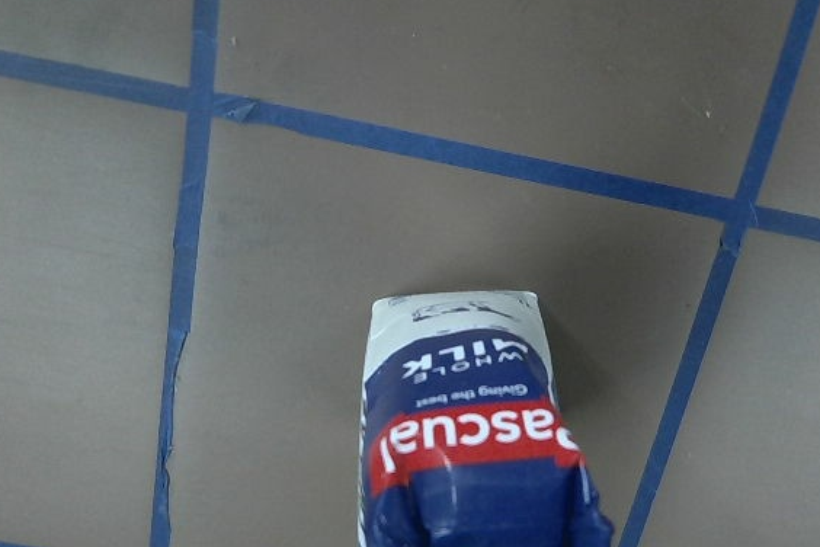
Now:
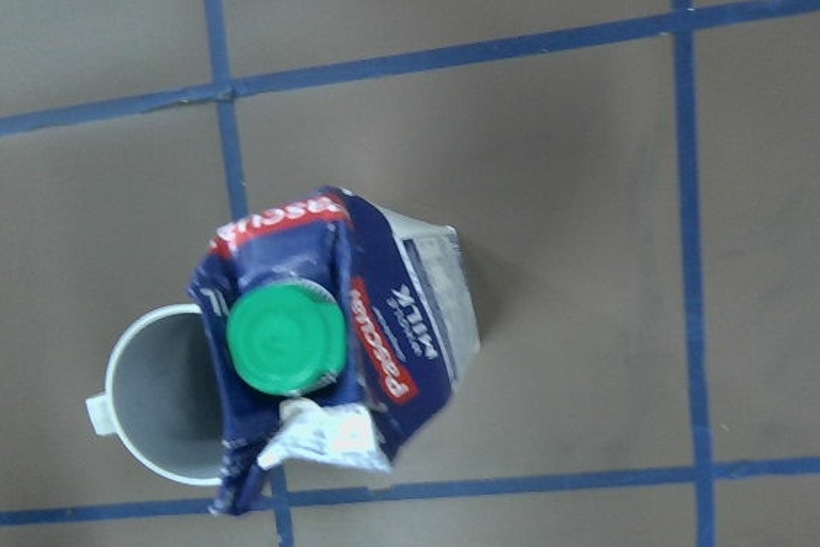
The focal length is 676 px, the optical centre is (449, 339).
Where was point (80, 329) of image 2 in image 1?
out of view
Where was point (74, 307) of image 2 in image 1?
out of view
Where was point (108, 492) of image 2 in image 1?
out of view
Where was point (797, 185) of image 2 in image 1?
out of view
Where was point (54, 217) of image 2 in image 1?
out of view
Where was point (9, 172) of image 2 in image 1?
out of view
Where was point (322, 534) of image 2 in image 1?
out of view
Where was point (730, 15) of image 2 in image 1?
out of view
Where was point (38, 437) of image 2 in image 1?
out of view
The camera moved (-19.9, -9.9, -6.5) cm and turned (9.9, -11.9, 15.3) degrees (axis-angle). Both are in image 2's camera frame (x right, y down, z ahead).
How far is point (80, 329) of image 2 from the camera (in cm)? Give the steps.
In image 1: out of view, so can't triangulate
Estimated depth: about 40.3 cm
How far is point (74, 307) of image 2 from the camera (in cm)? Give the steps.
In image 1: out of view, so can't triangulate
Estimated depth: about 40.1 cm
